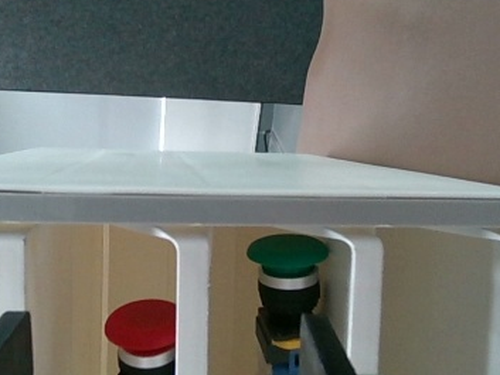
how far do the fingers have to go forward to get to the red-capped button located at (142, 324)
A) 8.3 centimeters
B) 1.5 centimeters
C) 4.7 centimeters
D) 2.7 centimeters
A
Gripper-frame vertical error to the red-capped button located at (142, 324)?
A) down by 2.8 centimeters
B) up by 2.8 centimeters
A
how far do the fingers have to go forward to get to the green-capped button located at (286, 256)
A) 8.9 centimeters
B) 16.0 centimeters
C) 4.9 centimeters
A
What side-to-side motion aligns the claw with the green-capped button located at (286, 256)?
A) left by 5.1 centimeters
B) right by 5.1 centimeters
B
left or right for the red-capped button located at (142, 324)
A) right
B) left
B
